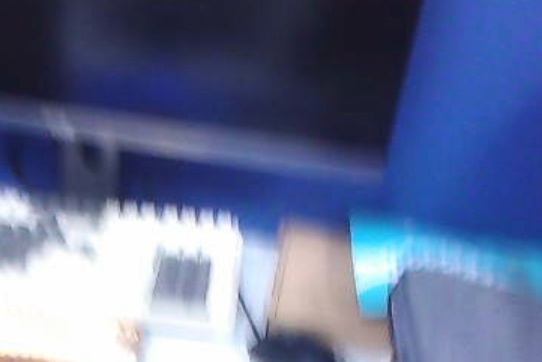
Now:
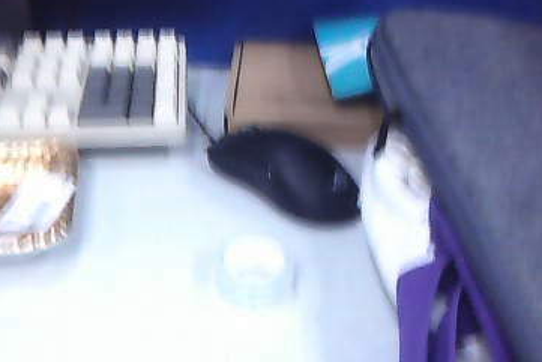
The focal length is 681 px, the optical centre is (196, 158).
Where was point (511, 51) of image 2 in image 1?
[503, 325]
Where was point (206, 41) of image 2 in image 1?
[258, 223]
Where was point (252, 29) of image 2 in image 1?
[299, 220]
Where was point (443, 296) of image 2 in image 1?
out of view
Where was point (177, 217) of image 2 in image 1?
out of view
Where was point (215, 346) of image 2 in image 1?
out of view
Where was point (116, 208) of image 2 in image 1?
out of view
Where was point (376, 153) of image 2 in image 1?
out of view
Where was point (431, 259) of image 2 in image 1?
out of view
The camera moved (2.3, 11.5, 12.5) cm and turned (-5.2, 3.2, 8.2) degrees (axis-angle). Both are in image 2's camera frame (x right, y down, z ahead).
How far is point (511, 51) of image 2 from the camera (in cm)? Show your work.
In image 1: (503, 325)
Lens distortion: small
With the camera's turn undone = (503, 325) rotated by (5.2, -3.2, -8.2) degrees = (470, 217)
Disparity in y = 217 - 51 = 166 px
Pixels from centre = 217 - 158 = 59 px
Depth = (focal length · move down - pixels from centre · move ahead) / disparity = (681 · 11.5 - 59 · 12.5) / 166 = (7831.5 - 737.5) / 166 = 7094 / 166 = 42.7 cm
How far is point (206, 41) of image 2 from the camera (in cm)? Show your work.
In image 1: (258, 223)
Lens distortion: small
With the camera's turn undone = (258, 223) rotated by (5.2, -3.2, -8.2) degrees = (224, 154)
Disparity in y = 154 - 41 = 113 px
Pixels from centre = 154 - 158 = -4 px
Depth = (focal length · move down - pixels from centre · move ahead) / disparity = (681 · 11.5 - (-4) · 12.5) / 113 = (7831.5 - (-50)) / 113 = 7881.5 / 113 = 69.7 cm
